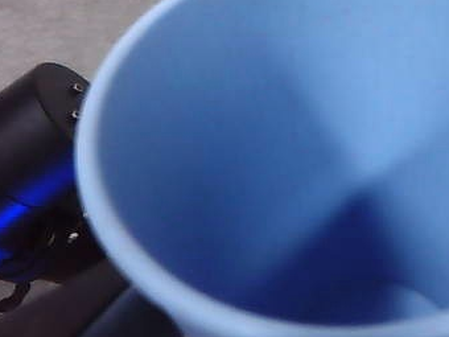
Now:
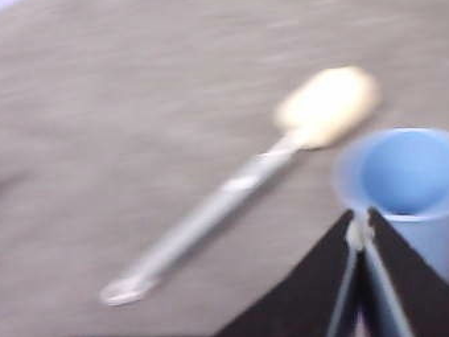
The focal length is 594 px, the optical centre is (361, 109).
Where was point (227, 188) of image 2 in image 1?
hidden
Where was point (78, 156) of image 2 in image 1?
hidden
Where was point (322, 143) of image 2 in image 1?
hidden
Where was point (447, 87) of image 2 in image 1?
hidden
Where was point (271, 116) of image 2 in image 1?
hidden
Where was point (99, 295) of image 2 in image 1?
hidden
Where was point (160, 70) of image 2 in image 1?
hidden
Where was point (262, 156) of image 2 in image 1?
hidden
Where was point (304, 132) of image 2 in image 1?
hidden
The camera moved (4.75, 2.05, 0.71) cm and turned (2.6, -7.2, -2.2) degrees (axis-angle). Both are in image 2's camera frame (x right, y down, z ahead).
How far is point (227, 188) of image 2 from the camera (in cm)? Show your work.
In image 1: hidden, so can't triangulate
Estimated depth ≈ 52.1 cm
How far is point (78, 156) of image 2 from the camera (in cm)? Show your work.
In image 1: hidden, so can't triangulate
Estimated depth ≈ 57.5 cm
